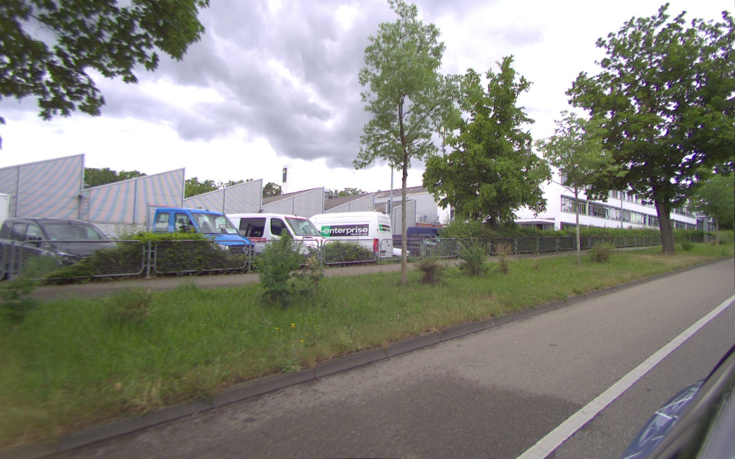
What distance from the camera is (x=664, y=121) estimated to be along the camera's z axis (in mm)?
18319

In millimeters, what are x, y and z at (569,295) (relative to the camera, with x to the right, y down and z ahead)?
(4287, 1398, 7868)

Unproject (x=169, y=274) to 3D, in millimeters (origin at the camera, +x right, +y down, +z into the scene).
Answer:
(-5015, 1243, 9886)

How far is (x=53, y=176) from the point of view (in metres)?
35.3

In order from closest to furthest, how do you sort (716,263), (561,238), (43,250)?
(43,250) → (716,263) → (561,238)

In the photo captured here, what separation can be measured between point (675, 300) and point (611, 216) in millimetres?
65406

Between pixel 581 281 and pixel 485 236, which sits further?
pixel 485 236

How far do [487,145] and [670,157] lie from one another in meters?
8.65

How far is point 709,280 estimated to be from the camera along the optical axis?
1135 centimetres

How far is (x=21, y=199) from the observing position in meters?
34.0

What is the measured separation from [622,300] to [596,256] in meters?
6.87

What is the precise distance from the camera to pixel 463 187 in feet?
69.0

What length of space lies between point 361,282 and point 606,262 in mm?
10830

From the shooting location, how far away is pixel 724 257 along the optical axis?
19.1 meters

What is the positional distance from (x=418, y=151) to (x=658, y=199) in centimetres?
1804

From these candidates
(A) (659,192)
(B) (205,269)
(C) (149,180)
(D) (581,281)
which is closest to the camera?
(D) (581,281)

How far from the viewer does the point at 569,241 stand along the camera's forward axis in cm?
2453

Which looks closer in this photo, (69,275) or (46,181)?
(69,275)

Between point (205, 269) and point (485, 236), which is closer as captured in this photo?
point (205, 269)

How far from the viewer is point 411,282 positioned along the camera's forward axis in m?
7.77

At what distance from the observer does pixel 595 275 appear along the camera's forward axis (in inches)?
407

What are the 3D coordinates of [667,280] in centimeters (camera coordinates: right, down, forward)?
(901, 158, 1122)

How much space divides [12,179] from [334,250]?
1446 inches
